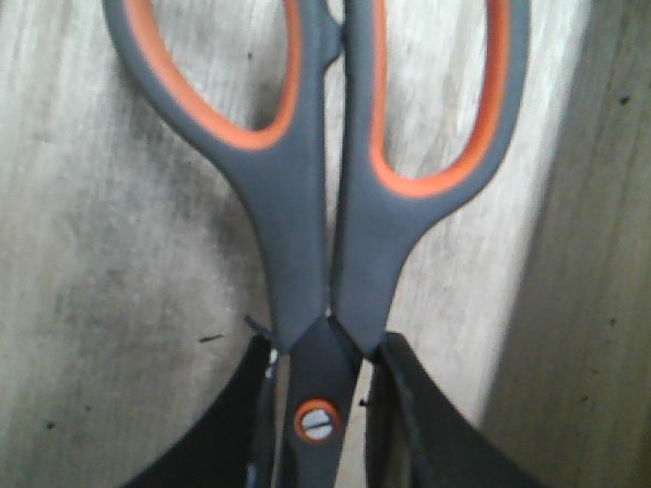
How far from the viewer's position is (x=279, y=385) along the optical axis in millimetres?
112

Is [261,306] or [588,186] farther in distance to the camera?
[588,186]

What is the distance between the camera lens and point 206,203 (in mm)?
145

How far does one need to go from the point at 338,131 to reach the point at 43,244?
82 mm

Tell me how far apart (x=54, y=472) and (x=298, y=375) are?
82 millimetres

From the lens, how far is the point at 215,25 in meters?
0.138

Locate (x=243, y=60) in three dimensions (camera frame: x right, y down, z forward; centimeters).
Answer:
(-2.2, -4.9, 14.1)

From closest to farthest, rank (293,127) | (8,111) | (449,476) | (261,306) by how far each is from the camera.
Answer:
(449,476), (293,127), (8,111), (261,306)

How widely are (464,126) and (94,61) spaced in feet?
0.353

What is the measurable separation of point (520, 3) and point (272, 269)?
2.40 inches

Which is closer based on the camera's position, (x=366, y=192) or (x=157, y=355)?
(x=366, y=192)

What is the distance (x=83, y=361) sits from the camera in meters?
0.140

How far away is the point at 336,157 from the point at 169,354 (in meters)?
0.071

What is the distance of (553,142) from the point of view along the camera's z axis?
18.0 cm

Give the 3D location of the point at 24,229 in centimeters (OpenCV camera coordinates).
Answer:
(-7.3, -0.3, 13.1)

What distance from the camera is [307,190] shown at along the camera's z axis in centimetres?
9.2

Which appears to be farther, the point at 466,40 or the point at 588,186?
the point at 588,186

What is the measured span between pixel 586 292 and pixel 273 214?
143mm

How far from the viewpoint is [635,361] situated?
205 mm

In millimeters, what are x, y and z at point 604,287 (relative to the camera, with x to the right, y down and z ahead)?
(100, 16, 194)

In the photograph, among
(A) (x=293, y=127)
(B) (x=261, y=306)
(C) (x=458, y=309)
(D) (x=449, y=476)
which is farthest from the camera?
(C) (x=458, y=309)

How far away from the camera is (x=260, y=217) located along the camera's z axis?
93mm

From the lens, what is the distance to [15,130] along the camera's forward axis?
0.418 feet
